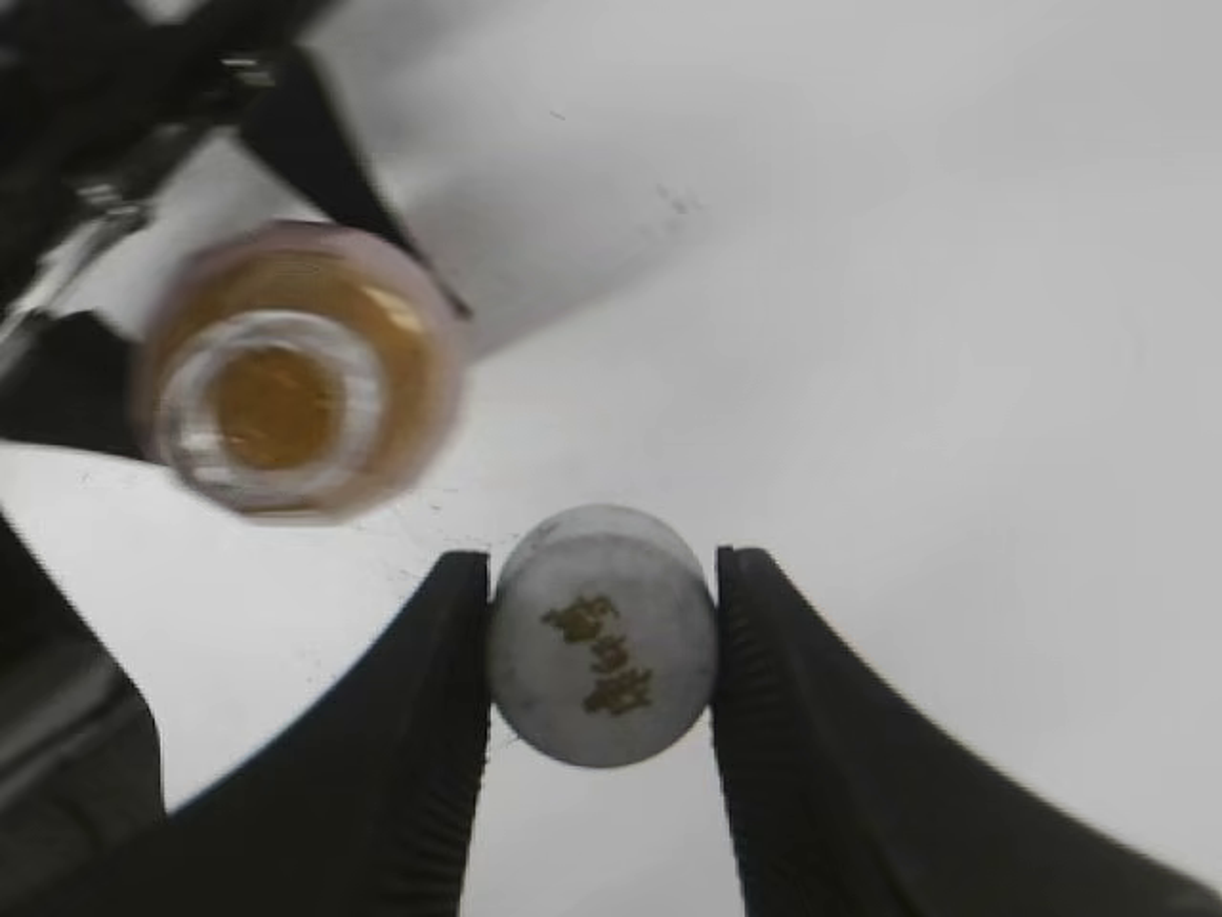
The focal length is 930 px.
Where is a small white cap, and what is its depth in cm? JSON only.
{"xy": [602, 635], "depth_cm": 11.2}
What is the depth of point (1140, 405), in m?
0.412
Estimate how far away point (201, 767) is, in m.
0.354
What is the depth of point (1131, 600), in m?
0.425
